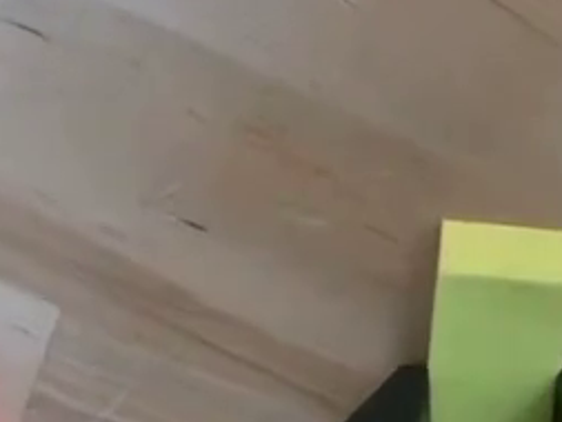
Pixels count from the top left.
1. Find the distance between the spot at pixel (72, 236) and the camera.
4.3 in
2. How far back from the lens is the yellow eraser at pixel (507, 352)?
3.6 in
3. Determine whether the spot at pixel (103, 78) is located at a distance greater than 8 in from the camera.
no
4. Along the viewing direction, how far away is the spot at pixel (472, 360)?
3.6 in
5. Does the spot at pixel (163, 405) lie beyond 7.6 in of the camera?
no
6. How much distance separates the camera from the spot at pixel (18, 65)?
4.1 in
